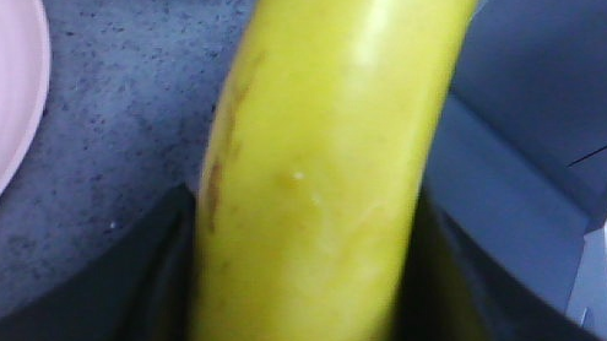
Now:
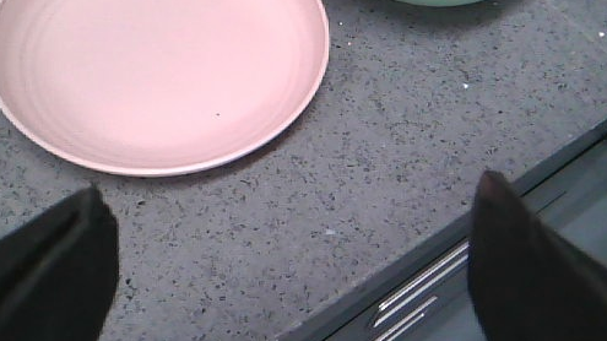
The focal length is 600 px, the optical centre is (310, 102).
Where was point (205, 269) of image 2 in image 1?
out of view
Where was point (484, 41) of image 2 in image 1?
hidden
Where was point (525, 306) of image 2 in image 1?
on the gripper
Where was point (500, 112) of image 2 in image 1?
hidden
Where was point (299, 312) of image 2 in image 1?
out of view
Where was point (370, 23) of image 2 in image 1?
out of view
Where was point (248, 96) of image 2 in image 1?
out of view
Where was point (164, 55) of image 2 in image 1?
out of view
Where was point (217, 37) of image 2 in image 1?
out of view
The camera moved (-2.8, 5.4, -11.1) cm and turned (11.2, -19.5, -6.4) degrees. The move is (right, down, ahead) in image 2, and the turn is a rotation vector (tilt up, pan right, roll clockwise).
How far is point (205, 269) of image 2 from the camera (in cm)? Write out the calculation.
Same point in image 1: out of view, so can't triangulate
Depth ≈ 30.2 cm
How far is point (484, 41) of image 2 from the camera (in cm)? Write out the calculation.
Same point in image 1: hidden, so can't triangulate
Depth ≈ 41.1 cm
